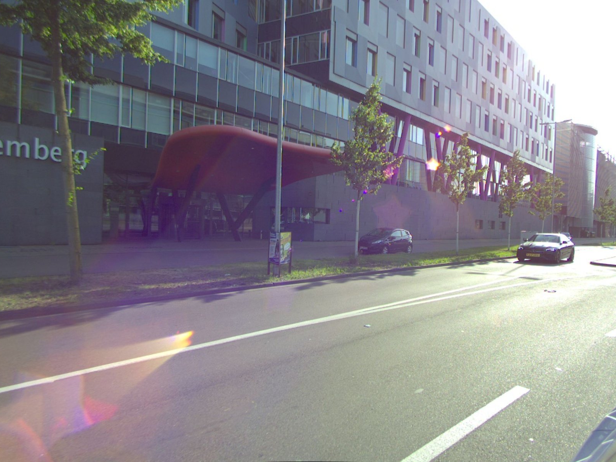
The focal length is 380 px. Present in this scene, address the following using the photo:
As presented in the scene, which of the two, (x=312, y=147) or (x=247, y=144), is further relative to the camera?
(x=312, y=147)

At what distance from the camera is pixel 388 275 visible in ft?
38.6

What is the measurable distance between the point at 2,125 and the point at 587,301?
2046cm

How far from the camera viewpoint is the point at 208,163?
20418 mm

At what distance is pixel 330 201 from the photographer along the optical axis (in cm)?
2898

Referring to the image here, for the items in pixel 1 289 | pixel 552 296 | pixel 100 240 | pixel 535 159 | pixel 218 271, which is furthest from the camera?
pixel 535 159

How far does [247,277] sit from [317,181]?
61.1 feet

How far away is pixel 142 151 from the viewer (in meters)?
20.6

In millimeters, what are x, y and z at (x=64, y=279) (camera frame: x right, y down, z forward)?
(-5448, 1042, 8626)

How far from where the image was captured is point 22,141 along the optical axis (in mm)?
15886

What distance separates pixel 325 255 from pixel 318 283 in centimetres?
818

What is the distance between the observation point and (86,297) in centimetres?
702

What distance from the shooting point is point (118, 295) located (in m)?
7.34

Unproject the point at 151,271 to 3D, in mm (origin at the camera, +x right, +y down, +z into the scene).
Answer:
(-4281, 1072, 10531)

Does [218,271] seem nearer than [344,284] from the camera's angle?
No

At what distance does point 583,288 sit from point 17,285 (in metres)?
13.1

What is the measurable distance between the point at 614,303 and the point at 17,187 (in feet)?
66.7

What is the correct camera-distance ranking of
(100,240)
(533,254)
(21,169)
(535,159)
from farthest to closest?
(535,159), (100,240), (533,254), (21,169)

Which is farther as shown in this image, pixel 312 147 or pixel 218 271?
pixel 312 147

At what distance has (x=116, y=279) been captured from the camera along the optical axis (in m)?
8.78

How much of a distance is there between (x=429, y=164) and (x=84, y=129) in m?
33.5

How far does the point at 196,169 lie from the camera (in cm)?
2021

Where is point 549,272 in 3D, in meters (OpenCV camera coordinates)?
(8.38, 1.39, 13.19)
